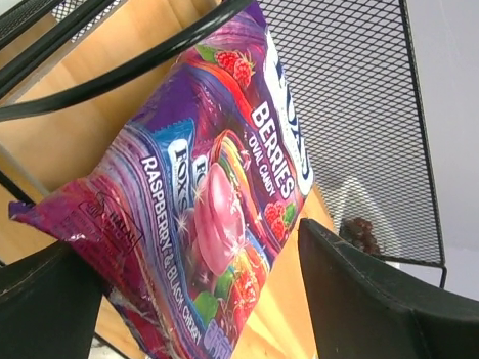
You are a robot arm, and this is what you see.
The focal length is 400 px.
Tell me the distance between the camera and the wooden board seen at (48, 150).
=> 0.135 m
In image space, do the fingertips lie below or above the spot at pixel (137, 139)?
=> below
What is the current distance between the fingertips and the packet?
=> 0.020 m
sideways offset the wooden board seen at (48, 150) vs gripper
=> left 0.052 m
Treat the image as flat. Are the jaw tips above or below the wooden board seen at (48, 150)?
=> below
